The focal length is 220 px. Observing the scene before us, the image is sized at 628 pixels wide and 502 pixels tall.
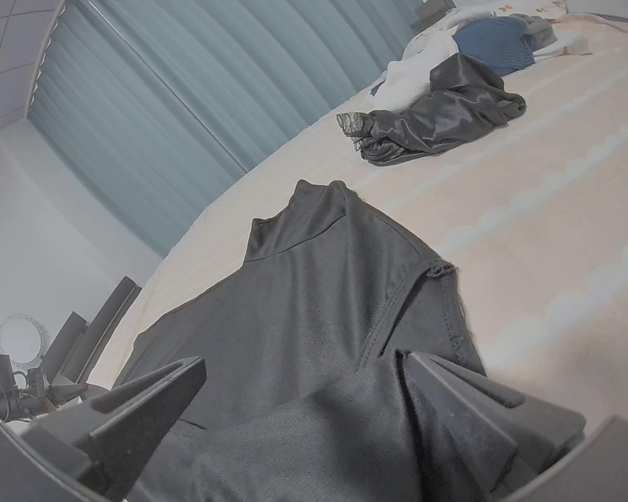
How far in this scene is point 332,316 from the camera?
157mm

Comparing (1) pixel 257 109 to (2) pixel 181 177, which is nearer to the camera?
(1) pixel 257 109

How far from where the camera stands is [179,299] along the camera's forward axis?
1.411 ft

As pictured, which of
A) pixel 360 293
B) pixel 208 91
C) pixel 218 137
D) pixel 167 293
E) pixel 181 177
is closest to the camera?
pixel 360 293

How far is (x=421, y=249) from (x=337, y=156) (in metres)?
0.320

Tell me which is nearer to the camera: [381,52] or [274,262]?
[274,262]

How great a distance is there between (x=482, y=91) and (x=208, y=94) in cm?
163.0

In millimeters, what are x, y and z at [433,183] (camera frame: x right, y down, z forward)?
(113, -63, 191)

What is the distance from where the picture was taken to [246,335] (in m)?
0.202

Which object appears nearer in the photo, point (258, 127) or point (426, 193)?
point (426, 193)

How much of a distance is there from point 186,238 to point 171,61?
125.7 centimetres

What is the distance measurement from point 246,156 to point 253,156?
0.185 feet

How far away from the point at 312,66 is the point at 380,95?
1234 mm

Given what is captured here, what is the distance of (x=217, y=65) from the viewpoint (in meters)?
1.090

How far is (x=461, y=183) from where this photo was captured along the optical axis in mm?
169

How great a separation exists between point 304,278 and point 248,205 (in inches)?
17.91

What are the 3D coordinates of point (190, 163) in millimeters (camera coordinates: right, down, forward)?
(-967, -692, 1539)

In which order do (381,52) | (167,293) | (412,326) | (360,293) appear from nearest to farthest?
(412,326)
(360,293)
(167,293)
(381,52)

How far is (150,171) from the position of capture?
5.143 feet

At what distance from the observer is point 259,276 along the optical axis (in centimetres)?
26.4

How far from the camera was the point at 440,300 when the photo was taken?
0.386 ft

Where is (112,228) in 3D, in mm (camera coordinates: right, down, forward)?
(-2149, -240, 1842)

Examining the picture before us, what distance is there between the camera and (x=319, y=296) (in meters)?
0.179
